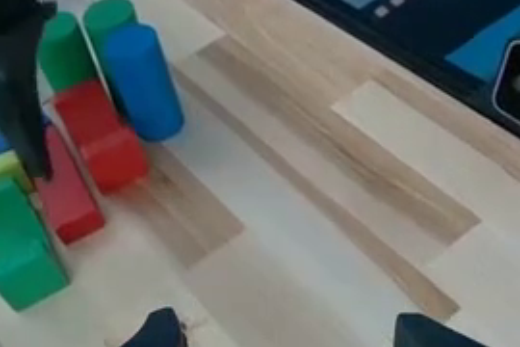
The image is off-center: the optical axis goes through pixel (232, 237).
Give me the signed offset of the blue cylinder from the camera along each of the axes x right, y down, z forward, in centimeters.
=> -4.9, -8.4, 32.9
